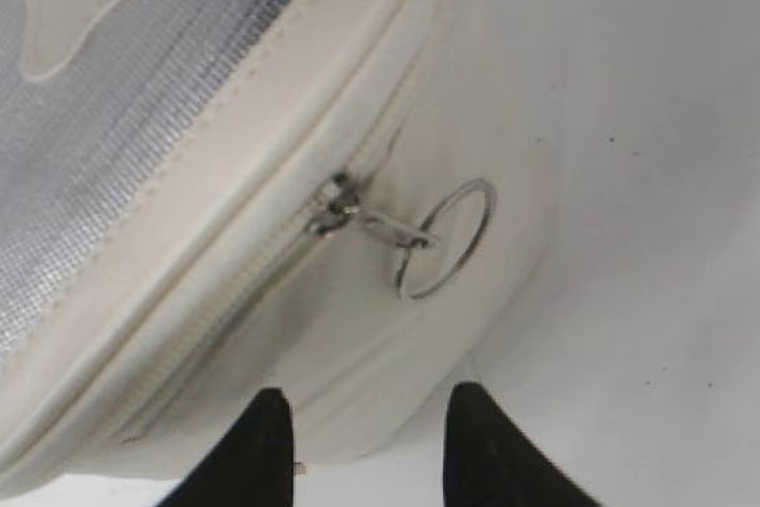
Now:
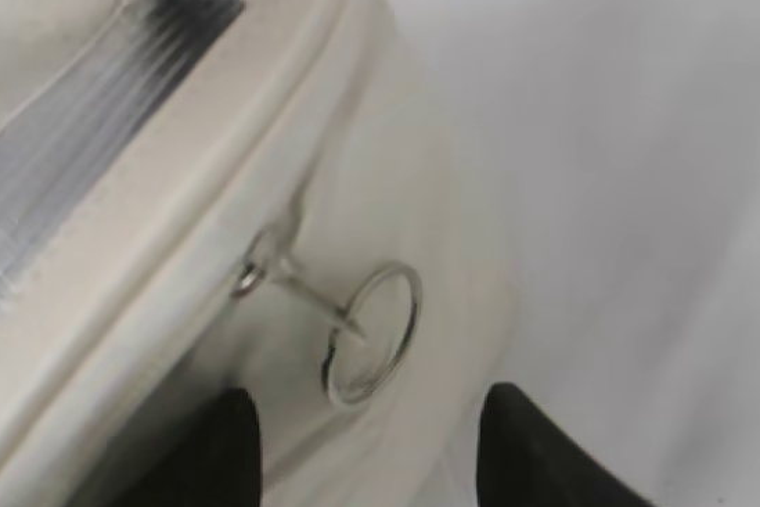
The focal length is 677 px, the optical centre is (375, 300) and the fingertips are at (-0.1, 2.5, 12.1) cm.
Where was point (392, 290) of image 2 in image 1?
[468, 204]
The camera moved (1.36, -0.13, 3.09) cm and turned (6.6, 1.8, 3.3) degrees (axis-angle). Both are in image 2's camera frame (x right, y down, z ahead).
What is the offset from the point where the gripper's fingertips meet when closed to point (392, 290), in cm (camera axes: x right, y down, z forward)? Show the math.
Same point in image 1: (468, 204)
Lens distortion: small
With the camera's turn undone = (468, 204) rotated by (-6.6, -1.8, -3.3) degrees = (442, 278)
Parallax in x = 442 - 392 = 50 px
Pixels from centre = 442 - 375 = 67 px
Depth = (focal length * move right - pixels from centre * move ahead) / parallax = (677 * 1.36 - 67 * 3.09) / 50 = (920.72 - 207.03) / 50 = 713.69 / 50 = 14.3 cm
Right of the camera = (x - centre x) * depth / focal length = (392 - 375) * 14.3 / 677 = 0.4 cm
Down from the camera = (y - centre y) * depth / focal length = (290 - 300) * 14.3 / 677 = -0.2 cm
Offset = (right, down, depth) - fingertips = (0.4, -0.2, 14.3) - (-0.1, 2.5, 12.1) = (0.5, -2.7, 2.2) cm
Would closing now pinch that exact spot? no
